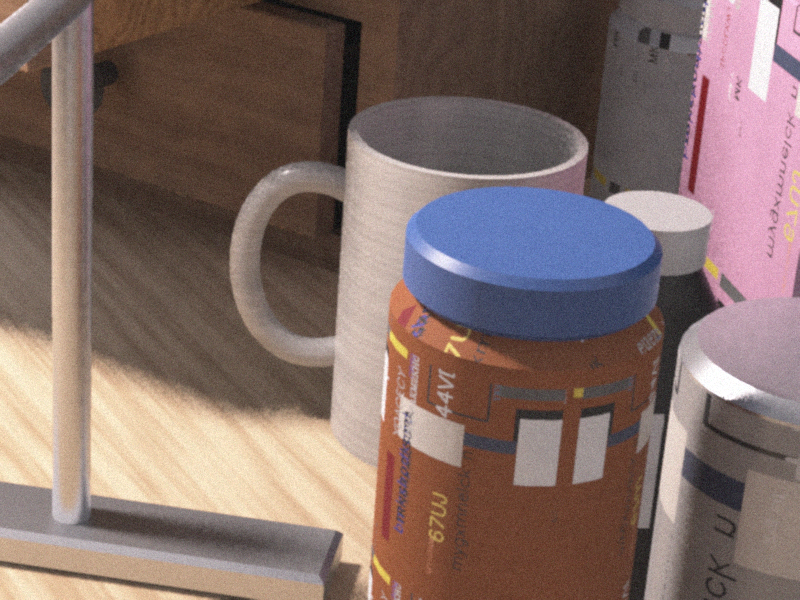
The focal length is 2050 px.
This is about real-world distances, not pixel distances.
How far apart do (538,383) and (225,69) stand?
0.382 m

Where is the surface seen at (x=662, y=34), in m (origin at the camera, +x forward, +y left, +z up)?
(0.826, -0.106, 0.107)

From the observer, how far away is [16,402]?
27.53 inches

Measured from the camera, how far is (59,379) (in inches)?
23.13

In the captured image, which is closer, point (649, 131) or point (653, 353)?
point (653, 353)

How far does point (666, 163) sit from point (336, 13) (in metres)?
0.156

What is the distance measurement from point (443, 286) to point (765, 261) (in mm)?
204

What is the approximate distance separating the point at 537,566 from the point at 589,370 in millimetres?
50

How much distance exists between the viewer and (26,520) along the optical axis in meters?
0.606

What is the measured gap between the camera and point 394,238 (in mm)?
641

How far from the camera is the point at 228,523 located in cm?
61.3

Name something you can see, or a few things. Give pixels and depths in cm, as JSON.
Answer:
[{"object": "jar", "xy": [516, 399], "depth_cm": 45.1}]

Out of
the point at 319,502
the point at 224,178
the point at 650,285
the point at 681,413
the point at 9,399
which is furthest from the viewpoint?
the point at 224,178

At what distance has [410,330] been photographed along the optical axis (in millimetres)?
461

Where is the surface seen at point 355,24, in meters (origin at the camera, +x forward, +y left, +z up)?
(1.058, 0.023, 0.142)

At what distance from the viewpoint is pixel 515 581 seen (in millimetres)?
470

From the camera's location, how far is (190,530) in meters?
0.607

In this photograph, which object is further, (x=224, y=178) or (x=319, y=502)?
(x=224, y=178)
